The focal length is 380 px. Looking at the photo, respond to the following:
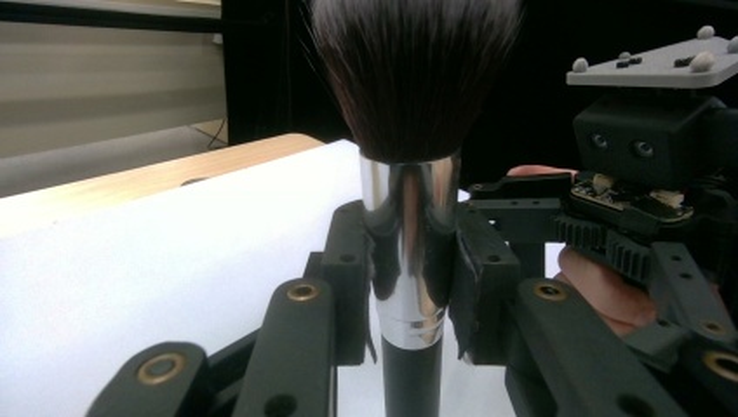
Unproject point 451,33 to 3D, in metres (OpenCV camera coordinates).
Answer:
(0.014, -0.029, 0.063)

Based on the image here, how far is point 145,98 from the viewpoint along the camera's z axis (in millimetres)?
1425

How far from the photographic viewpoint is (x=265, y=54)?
4.265ft

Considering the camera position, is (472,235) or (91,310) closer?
(472,235)

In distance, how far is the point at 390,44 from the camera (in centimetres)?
6.3

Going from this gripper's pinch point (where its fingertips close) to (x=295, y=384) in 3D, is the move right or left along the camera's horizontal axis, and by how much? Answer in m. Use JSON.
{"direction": "left", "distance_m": 0.020}

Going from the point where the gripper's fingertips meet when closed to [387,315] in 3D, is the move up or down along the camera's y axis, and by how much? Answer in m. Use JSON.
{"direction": "down", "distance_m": 0.021}

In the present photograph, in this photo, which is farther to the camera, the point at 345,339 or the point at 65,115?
the point at 65,115

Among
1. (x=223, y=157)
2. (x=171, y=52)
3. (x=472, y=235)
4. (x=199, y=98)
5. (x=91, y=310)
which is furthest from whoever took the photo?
(x=199, y=98)

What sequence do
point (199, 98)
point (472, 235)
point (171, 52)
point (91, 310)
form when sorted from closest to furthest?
point (472, 235)
point (91, 310)
point (171, 52)
point (199, 98)

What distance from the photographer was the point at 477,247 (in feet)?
0.263

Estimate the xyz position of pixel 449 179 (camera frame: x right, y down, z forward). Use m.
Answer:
(0.017, -0.006, 0.080)

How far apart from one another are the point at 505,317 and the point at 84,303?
0.943 feet

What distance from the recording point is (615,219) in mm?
158

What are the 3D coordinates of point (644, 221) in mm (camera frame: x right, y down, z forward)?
(109, 5, 147)

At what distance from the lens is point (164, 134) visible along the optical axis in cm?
170.6

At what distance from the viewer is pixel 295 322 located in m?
0.062

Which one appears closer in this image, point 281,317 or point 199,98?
point 281,317

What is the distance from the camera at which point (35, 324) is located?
234 mm

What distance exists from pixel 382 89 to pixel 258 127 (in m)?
1.457

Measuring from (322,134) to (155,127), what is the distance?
692 millimetres

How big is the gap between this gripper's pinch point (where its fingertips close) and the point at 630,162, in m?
0.111

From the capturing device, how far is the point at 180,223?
0.350 meters

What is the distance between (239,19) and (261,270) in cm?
115.3

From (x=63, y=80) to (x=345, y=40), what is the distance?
5.012 feet

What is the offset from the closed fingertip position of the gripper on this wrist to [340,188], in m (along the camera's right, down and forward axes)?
(-0.045, -0.031, 0.361)

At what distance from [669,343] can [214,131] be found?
206.2 centimetres
